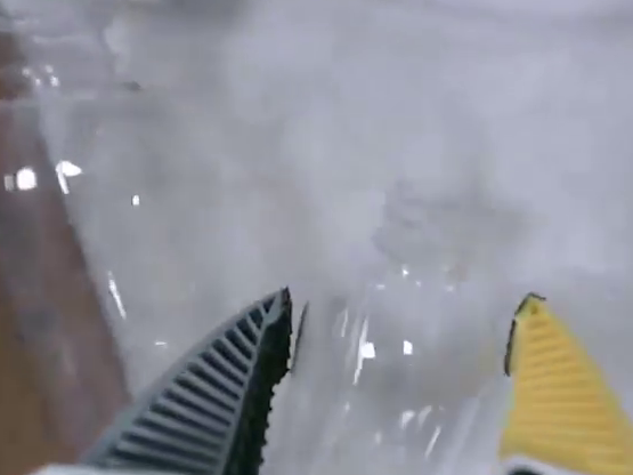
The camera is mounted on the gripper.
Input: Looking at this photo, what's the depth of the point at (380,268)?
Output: 147 mm
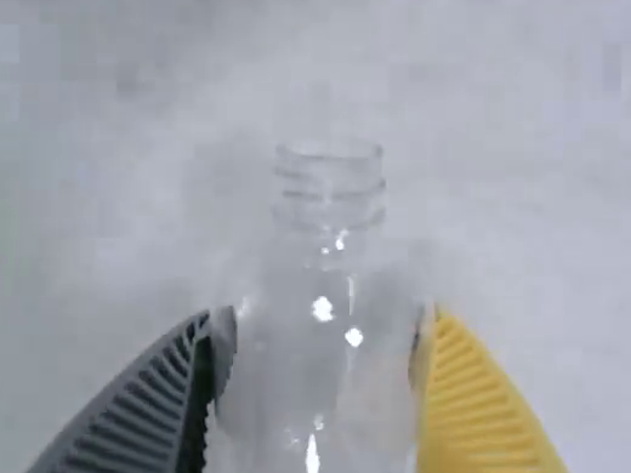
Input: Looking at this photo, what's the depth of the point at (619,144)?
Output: 143 mm
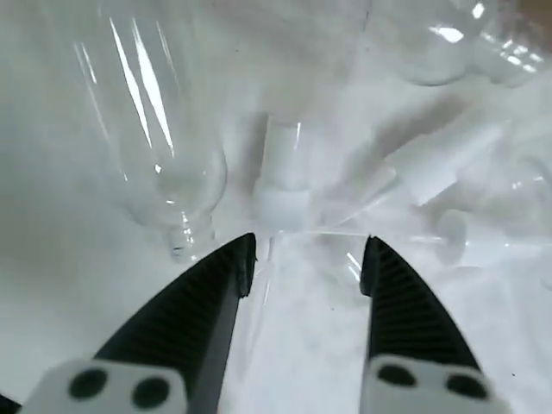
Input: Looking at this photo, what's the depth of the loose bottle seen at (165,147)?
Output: 166 mm
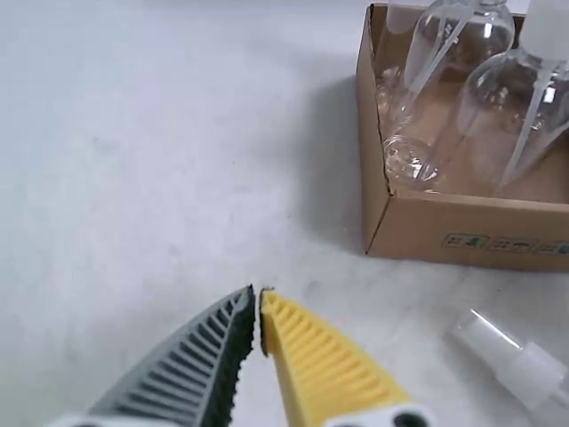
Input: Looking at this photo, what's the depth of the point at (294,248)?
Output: 267 mm
